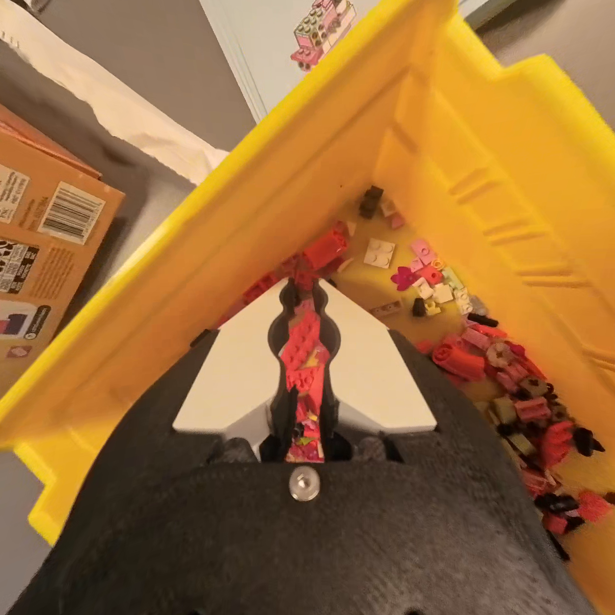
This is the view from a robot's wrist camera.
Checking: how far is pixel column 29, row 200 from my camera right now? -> About 14.0 cm
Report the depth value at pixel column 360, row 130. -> About 9.9 cm
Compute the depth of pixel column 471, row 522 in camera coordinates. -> About 4.5 cm
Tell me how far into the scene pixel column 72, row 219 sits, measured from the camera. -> About 15.8 cm
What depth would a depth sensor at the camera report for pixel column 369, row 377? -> About 7.7 cm
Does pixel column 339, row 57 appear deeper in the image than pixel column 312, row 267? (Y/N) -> N
